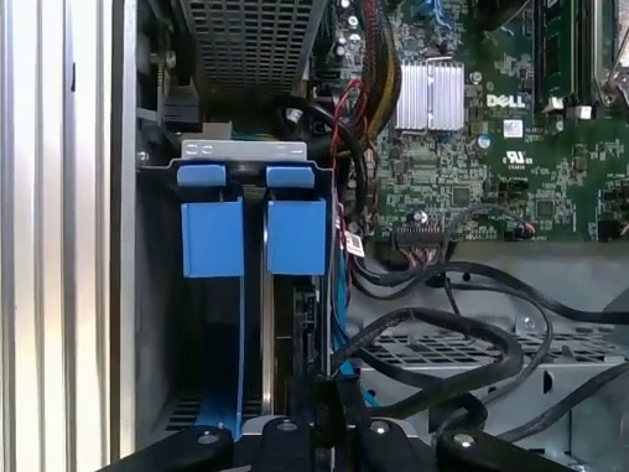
Input: Compute the norm of the vector from pixel (x=265, y=216) to pixel (x=545, y=105). Give it in millimeters. Reply in plain English.
Output: From pixel (x=265, y=216) to pixel (x=545, y=105) it is 233 mm.
Input: Distance of pixel (x=123, y=418) from camera < 300 mm? Write 1 for yes and 0 for no.
Output: 1
Input: i need the depth for pixel (x=223, y=41)
Give it in millimeters. Reply in plain English.
Output: The range from the camera to pixel (x=223, y=41) is 208 mm.
Input: Looking at this photo, what's the depth of pixel (x=483, y=197), in millimeters? Reply in plain English.
Output: From the viewpoint of this photo, pixel (x=483, y=197) is 327 mm away.
Input: From the camera's point of view, is pixel (x=325, y=183) or pixel (x=545, y=105) farther away? Reply in plain English.
Output: Out of pixel (x=545, y=105) and pixel (x=325, y=183), the one further from the camera is pixel (x=545, y=105).
